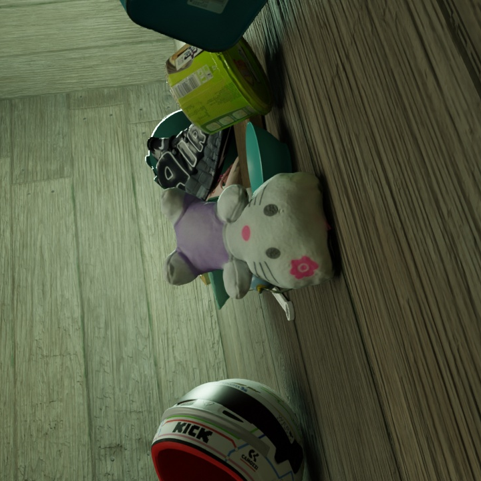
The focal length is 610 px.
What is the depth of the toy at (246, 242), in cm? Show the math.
Edges: (164, 263), (332, 264)
Physical span ≈ 19.2 cm
Span in pixels = √((332 - 164)² + (264 - 263)²) = 168 px
Distance = focal length × physical span / span in pixels = 610 × 19.2 / 168 = 69.7 cm
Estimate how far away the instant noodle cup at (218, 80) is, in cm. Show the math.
Edges: (174, 98), (262, 67)
Physical span ≈ 12.7 cm
Span in pixels = √((262 - 174)² + (98 - 67)²) = 93 px
Distance = focal length × physical span / span in pixels = 610 × 12.7 / 93 = 83.3 cm
